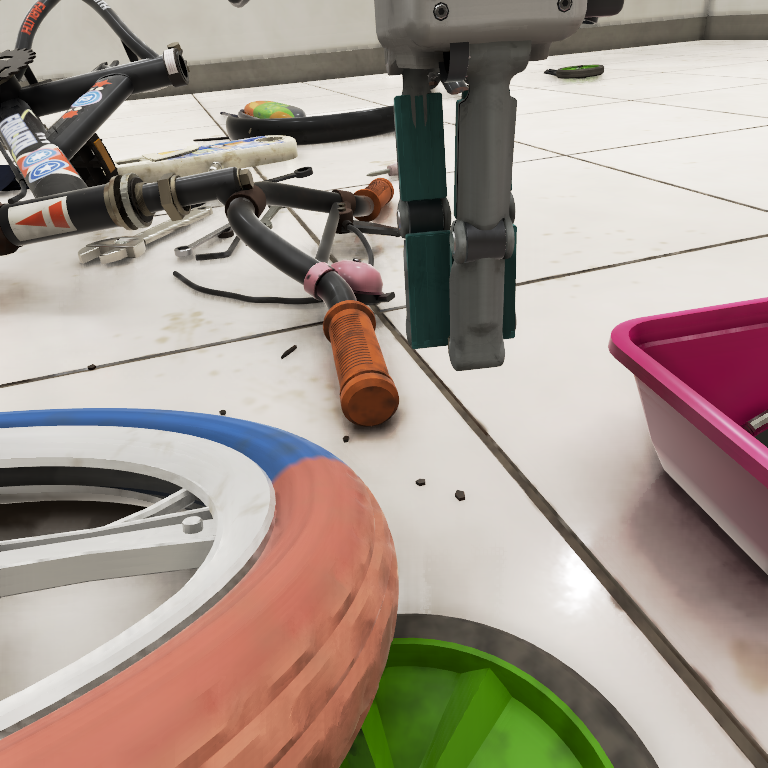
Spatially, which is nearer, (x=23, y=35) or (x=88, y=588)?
(x=88, y=588)

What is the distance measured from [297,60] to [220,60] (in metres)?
0.274

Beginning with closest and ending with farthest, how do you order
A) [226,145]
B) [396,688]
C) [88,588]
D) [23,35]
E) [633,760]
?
[633,760], [396,688], [88,588], [23,35], [226,145]

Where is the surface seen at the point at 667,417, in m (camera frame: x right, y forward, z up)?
(0.110, 0.250, -0.013)

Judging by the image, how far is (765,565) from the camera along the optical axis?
0.741ft

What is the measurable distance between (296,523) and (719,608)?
154mm

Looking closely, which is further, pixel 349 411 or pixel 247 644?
pixel 349 411

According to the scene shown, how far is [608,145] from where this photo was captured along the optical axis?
93.2 centimetres

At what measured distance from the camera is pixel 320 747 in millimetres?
108

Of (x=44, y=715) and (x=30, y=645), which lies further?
(x=30, y=645)

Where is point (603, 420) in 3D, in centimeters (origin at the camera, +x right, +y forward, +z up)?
(11.0, 32.3, -1.8)

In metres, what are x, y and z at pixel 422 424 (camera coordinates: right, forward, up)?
(0.020, 0.332, -0.021)

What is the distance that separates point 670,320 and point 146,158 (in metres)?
0.899

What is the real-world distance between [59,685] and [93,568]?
0.084 m

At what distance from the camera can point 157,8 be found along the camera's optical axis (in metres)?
2.165

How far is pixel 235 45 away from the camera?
2.284m

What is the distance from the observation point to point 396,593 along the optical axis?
157 millimetres

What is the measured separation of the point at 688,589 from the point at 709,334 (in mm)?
112

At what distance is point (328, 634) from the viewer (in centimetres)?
12.2

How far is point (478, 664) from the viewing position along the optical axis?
183 millimetres

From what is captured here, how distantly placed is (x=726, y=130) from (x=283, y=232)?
721mm

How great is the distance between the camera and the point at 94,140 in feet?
2.670

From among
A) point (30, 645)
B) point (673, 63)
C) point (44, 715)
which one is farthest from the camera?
point (673, 63)
